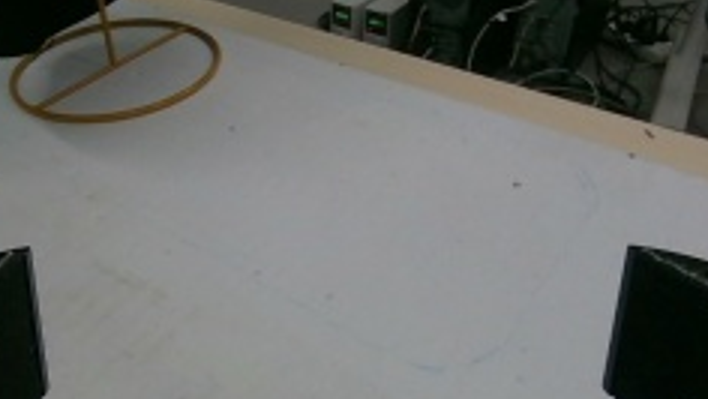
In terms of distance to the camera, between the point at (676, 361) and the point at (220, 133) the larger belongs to the point at (220, 133).
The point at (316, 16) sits 211.7 centimeters from the camera.
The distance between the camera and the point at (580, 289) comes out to 31.3 centimeters.
